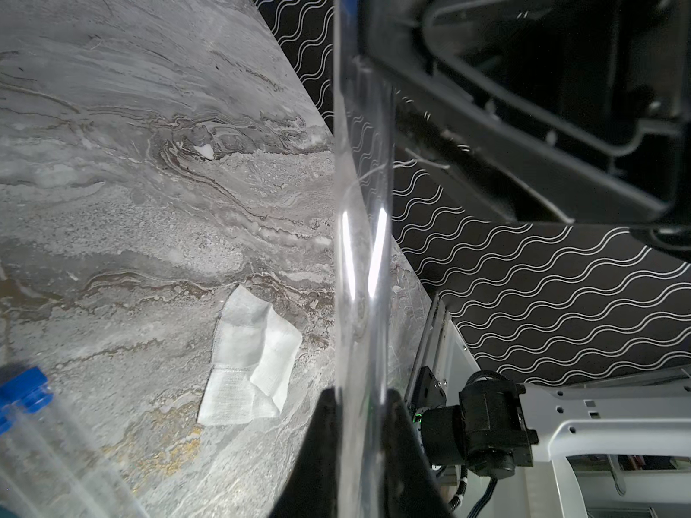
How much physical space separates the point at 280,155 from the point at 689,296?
68.1 centimetres

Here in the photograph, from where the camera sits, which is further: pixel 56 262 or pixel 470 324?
pixel 470 324

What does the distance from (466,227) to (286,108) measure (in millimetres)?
388

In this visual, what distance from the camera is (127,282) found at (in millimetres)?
228

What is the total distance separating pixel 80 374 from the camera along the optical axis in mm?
194

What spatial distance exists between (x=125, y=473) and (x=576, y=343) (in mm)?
686

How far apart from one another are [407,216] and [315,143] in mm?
238

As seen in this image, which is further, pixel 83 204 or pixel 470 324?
pixel 470 324

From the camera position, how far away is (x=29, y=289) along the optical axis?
0.19 metres

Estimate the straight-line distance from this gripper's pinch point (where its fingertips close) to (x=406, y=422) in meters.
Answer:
0.02

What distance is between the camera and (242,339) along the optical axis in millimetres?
277

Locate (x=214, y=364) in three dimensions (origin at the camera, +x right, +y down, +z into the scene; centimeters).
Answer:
(-10.8, 8.1, 25.3)

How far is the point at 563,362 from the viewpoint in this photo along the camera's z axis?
1.873ft

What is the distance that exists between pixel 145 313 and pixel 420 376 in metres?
0.39

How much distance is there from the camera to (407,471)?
6.4 centimetres

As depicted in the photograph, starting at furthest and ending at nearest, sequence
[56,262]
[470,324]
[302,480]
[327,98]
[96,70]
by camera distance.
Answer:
[470,324] > [327,98] > [96,70] > [56,262] > [302,480]

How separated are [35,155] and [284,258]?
21.1cm

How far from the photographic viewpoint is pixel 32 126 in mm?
218

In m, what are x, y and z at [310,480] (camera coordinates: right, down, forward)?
(-0.007, 0.043, 0.063)

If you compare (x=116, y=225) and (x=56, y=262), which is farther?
(x=116, y=225)

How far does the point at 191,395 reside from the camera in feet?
0.77

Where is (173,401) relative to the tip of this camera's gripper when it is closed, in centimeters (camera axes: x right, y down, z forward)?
(-13.0, 5.0, 12.7)

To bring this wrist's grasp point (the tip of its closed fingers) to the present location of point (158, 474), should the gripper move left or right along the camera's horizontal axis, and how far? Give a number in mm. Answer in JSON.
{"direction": "left", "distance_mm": 128}

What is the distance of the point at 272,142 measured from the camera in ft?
1.35

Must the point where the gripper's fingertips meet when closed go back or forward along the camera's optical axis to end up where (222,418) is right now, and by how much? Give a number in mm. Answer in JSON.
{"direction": "forward", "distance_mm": 146}

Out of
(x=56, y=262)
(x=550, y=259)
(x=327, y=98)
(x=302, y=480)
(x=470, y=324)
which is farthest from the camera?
(x=470, y=324)

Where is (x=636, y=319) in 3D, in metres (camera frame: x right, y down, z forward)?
(0.516, 0.100, 0.484)
